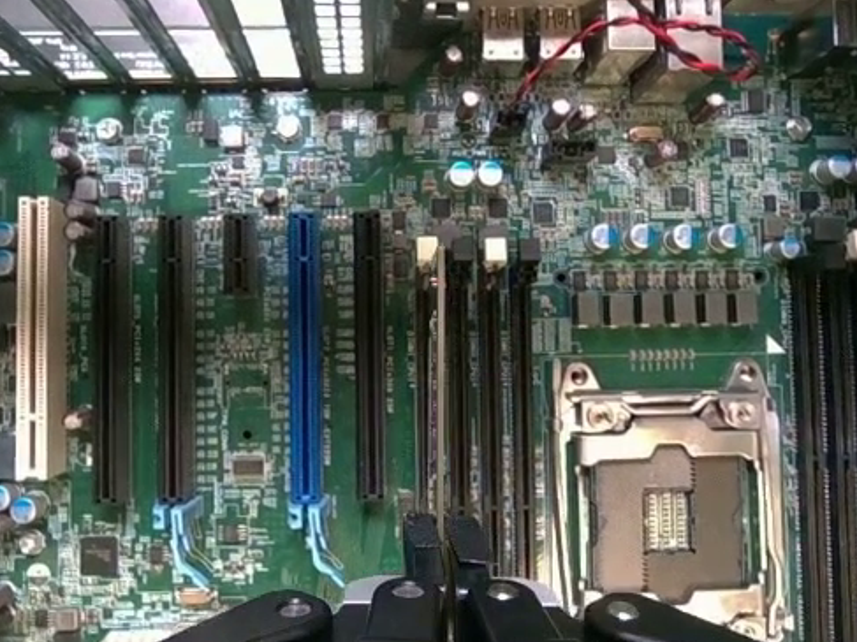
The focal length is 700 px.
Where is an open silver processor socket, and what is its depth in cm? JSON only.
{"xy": [667, 500], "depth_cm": 22.4}
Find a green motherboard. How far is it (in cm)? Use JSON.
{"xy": [247, 423], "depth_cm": 22.4}
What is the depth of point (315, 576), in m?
0.222
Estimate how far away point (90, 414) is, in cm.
21.6
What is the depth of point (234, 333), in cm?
22.5
